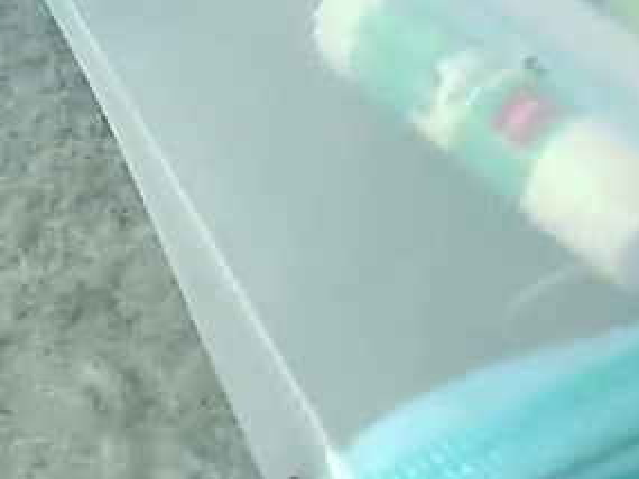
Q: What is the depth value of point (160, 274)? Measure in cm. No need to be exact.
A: About 21 centimetres from the camera.
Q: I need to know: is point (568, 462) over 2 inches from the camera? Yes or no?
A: Yes.
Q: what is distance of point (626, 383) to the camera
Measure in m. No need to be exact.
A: 0.11 metres, roughly.
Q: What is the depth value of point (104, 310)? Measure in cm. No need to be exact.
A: Somewhere near 21 centimetres.
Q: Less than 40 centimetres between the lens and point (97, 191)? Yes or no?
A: Yes.
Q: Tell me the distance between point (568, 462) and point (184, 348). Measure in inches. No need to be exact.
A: I get 4 inches.
